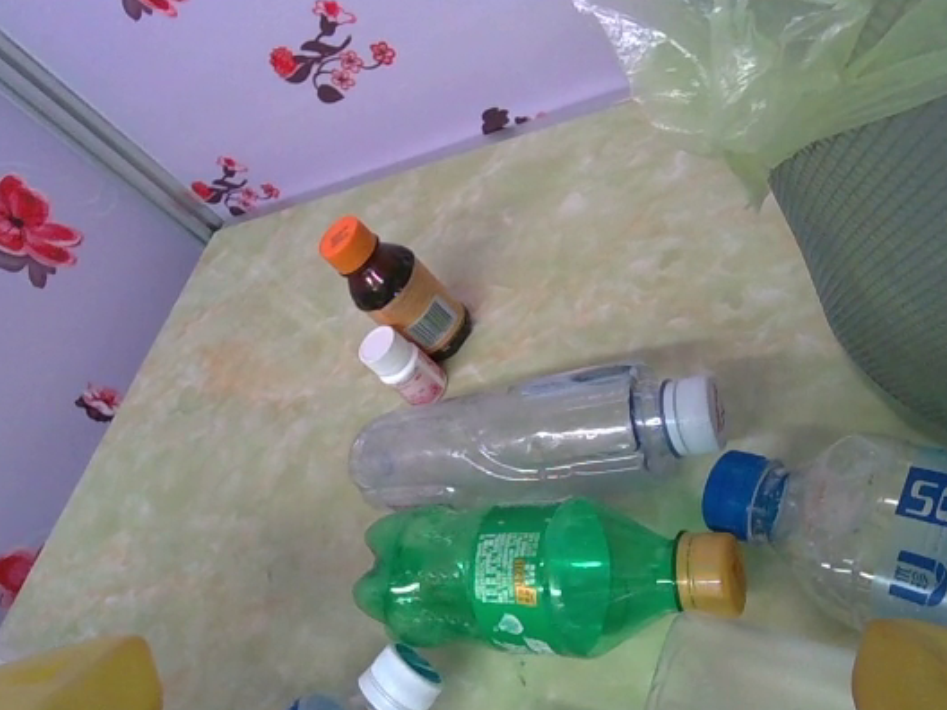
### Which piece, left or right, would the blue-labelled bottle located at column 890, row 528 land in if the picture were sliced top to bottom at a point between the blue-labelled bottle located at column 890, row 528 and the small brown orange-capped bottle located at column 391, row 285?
right

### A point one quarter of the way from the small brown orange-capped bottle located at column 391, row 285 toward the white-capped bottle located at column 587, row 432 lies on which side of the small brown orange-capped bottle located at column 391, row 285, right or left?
right

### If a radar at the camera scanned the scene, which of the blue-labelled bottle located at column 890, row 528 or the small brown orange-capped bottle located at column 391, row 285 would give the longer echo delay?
the small brown orange-capped bottle

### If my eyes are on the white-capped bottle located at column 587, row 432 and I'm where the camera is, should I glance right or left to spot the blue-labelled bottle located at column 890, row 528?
right

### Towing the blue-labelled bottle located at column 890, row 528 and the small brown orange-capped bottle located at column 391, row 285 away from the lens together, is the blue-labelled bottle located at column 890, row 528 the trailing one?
yes

